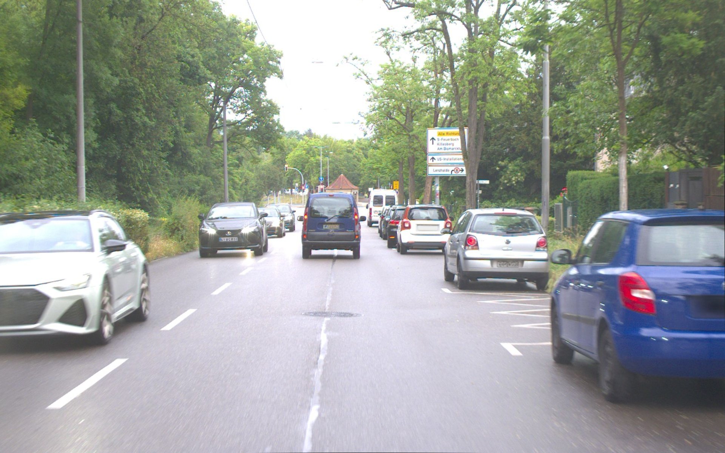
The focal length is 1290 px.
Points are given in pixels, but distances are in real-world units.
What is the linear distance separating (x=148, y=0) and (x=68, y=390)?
4796 centimetres

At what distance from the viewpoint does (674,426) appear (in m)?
9.23

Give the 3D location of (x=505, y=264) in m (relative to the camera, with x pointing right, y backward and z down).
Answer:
(2.54, -22.59, 0.74)

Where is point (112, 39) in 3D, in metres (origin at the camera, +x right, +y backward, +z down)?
(-11.34, -59.25, -8.29)

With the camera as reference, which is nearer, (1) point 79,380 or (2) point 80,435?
(2) point 80,435

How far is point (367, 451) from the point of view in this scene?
311 inches

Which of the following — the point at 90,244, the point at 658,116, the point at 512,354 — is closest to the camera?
the point at 512,354

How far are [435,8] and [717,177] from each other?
2124cm

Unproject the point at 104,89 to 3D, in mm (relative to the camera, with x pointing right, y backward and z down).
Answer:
(-11588, -58608, -5950)

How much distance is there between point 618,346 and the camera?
9.98 m

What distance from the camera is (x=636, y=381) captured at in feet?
31.9

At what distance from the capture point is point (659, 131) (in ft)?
110

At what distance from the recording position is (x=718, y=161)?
98.9ft

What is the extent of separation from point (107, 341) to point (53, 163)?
3342 centimetres

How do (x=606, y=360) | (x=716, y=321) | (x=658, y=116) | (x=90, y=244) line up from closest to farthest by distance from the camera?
(x=716, y=321), (x=606, y=360), (x=90, y=244), (x=658, y=116)

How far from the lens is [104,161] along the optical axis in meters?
61.1

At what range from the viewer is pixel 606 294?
1036 cm

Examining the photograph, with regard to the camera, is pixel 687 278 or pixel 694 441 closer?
pixel 694 441

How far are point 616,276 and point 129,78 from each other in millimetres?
51213

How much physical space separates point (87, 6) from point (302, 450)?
185ft

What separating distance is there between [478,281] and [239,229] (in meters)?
16.4

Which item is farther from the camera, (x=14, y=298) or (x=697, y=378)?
(x=14, y=298)

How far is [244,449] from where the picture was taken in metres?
8.02
